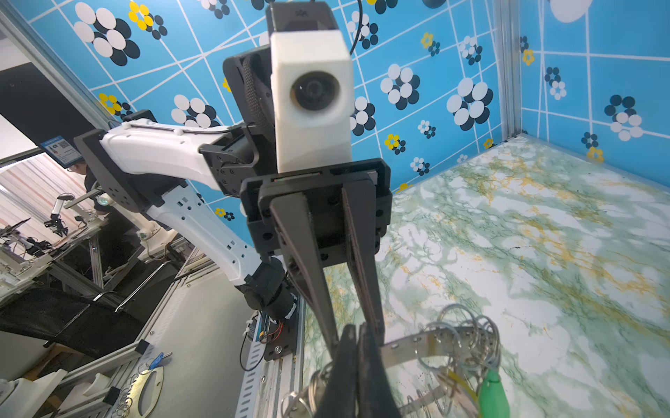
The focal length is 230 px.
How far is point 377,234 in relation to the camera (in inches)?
7.26

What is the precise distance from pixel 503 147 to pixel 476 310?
49.0 cm

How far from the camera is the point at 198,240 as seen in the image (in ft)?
1.351

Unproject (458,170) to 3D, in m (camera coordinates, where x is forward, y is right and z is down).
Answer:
(0.690, 0.306, -0.088)

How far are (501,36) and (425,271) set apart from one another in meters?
0.610

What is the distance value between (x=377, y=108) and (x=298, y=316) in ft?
1.815

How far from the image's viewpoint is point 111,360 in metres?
0.655

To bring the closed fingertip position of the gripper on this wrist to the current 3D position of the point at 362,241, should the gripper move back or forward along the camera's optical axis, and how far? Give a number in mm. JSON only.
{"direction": "forward", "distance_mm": 37}

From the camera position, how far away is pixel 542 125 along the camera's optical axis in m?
0.648

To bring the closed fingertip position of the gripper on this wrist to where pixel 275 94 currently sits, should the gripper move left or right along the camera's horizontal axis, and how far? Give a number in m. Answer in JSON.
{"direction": "left", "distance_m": 0.033}

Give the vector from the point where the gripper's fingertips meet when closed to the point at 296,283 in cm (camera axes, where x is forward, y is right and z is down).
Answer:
(5.7, -3.6, -0.1)

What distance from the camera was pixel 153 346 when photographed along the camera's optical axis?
2.171 ft

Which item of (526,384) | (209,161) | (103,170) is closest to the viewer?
(209,161)

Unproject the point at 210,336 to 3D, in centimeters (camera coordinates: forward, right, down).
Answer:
(59.7, -36.6, 32.1)

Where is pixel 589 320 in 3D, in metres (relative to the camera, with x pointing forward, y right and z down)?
(0.319, 0.320, 0.152)

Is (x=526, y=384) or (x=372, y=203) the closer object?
(x=372, y=203)

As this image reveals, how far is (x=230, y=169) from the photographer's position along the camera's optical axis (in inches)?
9.95

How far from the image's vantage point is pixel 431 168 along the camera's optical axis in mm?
788

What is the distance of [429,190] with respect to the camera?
67.8 cm

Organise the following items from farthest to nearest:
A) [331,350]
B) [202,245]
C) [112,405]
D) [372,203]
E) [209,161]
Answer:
[112,405] → [202,245] → [209,161] → [372,203] → [331,350]

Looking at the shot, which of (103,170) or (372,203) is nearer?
(372,203)

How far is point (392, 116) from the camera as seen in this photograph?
69.4 centimetres

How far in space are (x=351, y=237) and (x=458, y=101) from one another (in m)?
0.707

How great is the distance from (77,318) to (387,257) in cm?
183.9

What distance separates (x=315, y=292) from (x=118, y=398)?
0.824 metres

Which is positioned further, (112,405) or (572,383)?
(112,405)

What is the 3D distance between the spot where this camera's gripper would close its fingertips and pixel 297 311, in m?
0.491
